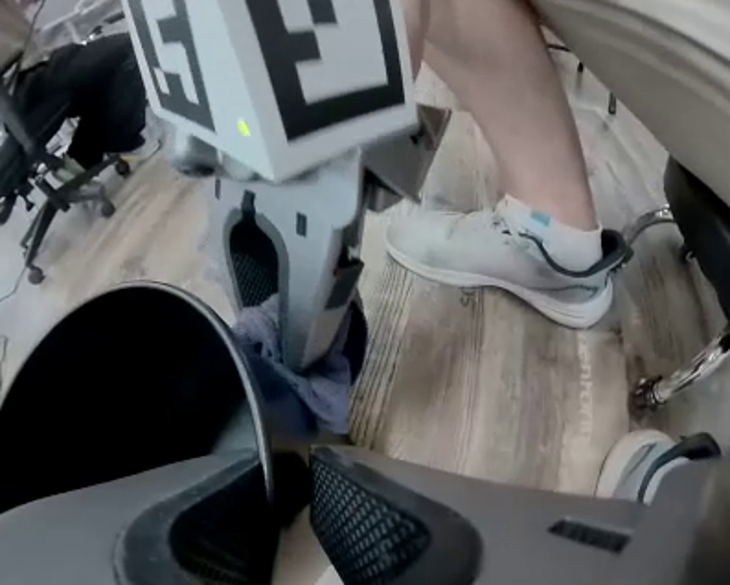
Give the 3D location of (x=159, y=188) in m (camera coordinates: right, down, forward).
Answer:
(-0.641, -0.356, 0.711)

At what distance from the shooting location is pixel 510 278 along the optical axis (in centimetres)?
34.3

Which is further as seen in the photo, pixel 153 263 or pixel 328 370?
pixel 153 263

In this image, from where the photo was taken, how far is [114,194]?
0.799m

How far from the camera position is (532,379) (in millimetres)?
311

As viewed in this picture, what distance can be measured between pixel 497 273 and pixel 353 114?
1.060 feet

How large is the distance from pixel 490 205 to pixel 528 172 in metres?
0.224

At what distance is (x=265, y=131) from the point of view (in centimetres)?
5.7

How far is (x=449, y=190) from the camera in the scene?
50.4 centimetres

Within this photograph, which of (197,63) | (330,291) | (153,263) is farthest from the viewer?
(153,263)

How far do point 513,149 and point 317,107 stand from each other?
0.857ft

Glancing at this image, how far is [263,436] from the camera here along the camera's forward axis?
0.088 metres

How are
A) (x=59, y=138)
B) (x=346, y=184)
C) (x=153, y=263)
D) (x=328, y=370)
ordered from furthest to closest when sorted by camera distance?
(x=59, y=138), (x=153, y=263), (x=328, y=370), (x=346, y=184)

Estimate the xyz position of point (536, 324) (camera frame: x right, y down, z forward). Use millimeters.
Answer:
(222, 38, 349)

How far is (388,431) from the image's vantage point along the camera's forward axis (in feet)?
0.968

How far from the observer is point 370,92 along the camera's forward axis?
7.5cm

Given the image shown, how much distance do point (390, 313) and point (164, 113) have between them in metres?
0.332

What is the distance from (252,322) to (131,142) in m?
1.364

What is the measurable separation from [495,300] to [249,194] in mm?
343

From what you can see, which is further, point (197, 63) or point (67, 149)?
point (67, 149)

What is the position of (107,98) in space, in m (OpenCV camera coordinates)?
(-0.967, -0.835, 0.691)

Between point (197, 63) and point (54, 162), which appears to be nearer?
point (197, 63)

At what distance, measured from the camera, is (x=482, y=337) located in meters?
0.347
